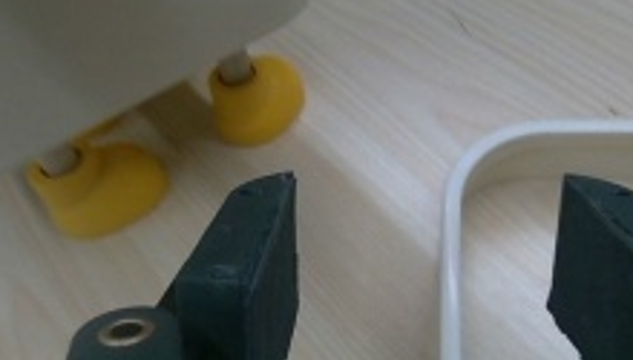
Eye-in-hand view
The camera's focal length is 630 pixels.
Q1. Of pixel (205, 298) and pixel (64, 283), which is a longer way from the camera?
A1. Pixel (64, 283)

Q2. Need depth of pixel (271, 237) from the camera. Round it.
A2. Approximately 3 inches

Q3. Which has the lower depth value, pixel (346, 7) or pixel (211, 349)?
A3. Pixel (211, 349)

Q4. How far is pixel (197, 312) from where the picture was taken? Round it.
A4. Approximately 3 inches

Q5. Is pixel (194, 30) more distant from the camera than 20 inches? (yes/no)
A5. No

